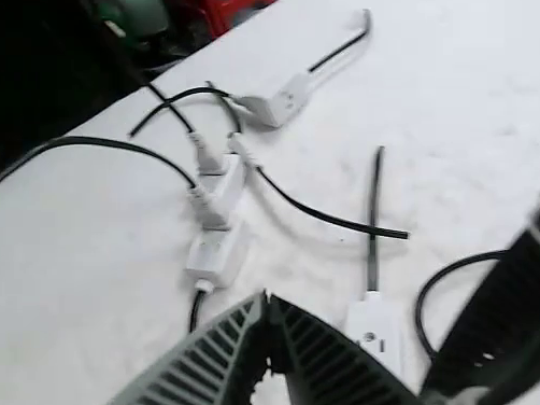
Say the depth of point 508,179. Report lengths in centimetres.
29.8
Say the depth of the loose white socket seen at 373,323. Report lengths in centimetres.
25.1
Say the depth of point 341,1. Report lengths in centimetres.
50.2
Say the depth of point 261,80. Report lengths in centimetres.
44.9
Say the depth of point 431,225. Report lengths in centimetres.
29.3
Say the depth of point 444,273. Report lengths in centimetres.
26.8
